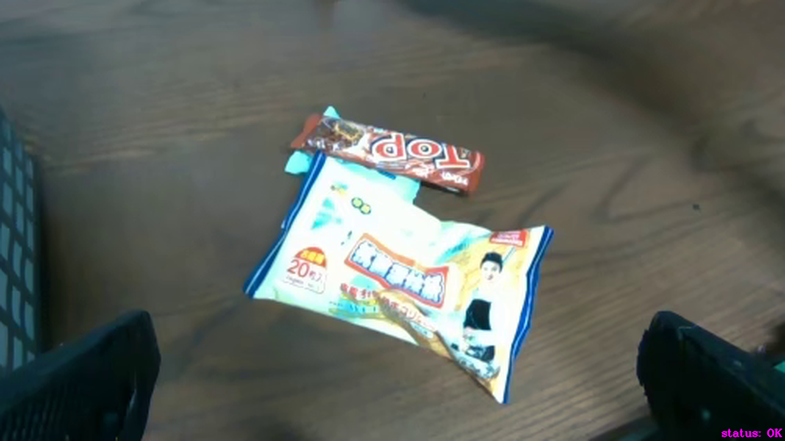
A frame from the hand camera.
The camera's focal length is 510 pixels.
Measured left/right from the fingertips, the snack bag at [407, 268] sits 1.0 cm to the right.
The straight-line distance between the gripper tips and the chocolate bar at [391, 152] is 38.8 cm.
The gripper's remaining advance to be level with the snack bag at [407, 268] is 25.5 cm.
